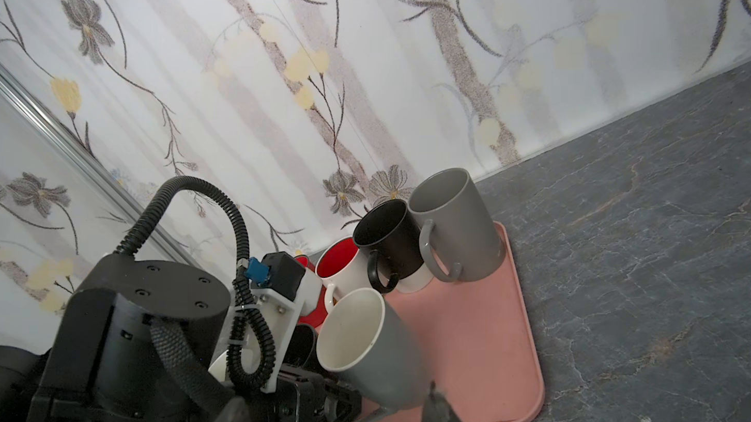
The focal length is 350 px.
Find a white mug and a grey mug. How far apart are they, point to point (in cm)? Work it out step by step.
White mug: pixel (394, 379), depth ≈ 32.0 cm
Grey mug: pixel (452, 212), depth ≈ 39.2 cm
Offset in the image plane ≈ 16.5 cm
Depth offset = 39.2 - 32.0 = 7.2 cm
Total distance = √(offset in the image plane² + depth offset²) = √(16.5² + 7.2²) = 18.0 cm
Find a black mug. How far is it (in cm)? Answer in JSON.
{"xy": [383, 246], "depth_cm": 44.7}
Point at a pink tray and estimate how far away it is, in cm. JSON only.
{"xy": [466, 319], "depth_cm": 40.5}
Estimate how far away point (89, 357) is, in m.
0.163
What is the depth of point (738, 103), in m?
0.398
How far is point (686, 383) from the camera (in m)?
0.253
